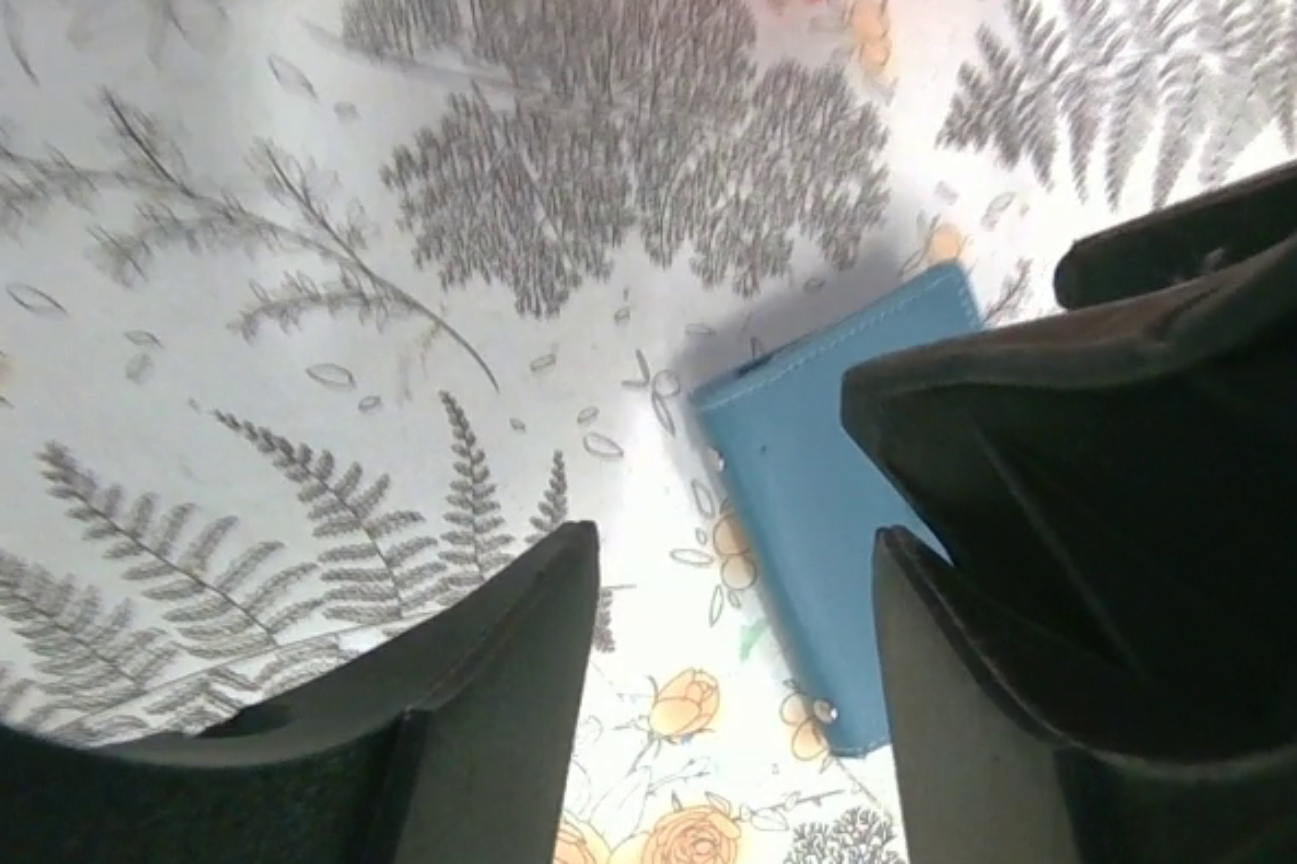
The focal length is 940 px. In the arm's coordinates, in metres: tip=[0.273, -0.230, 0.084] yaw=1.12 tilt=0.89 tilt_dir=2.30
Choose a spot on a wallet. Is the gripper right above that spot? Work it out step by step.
Wallet: at (812, 497)
Going straight down, the gripper lands at: (601, 483)
Offset right in the image ≈ 0.044 m
Offset up in the image ≈ -0.003 m
Image right, in the arm's axes = (cos(yaw), sin(yaw)) = (cos(1.12), sin(1.12)) = (0.436, 0.900)
Image up, in the arm's axes = (-sin(yaw), cos(yaw)) = (-0.900, 0.436)
Move = offset right · image right + offset up · image up = 0.044 · (0.436, 0.900) + (-0.003) · (-0.900, 0.436) = (0.022, 0.038) m
Target = tip + move = (0.273, -0.230) + (0.022, 0.038) = (0.295, -0.192) m
Length of the move = √(0.022² + 0.038²) = 0.044 m
Lined up (within 0.02 m)? 0.044 ≥ 0.02, so no
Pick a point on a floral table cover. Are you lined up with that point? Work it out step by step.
Floral table cover: at (337, 180)
Going straight down, the gripper lands at: (601, 483)
Offset right in the image ≈ -0.055 m
Offset up in the image ≈ 0.065 m
Image right, in the arm's axes = (cos(yaw), sin(yaw)) = (cos(1.12), sin(1.12)) = (0.436, 0.900)
Image up, in the arm's axes = (-sin(yaw), cos(yaw)) = (-0.900, 0.436)
Move = offset right · image right + offset up · image up = -0.055 · (0.436, 0.900) + 0.065 · (-0.900, 0.436) = (-0.082, -0.021) m
Target = tip + move = (0.273, -0.230) + (-0.082, -0.021) = (0.191, -0.251) m
Length of the move = √((-0.082)² + (-0.021)²) = 0.085 m
Lined up (within 0.02 m)? 0.085 ≥ 0.02, so no
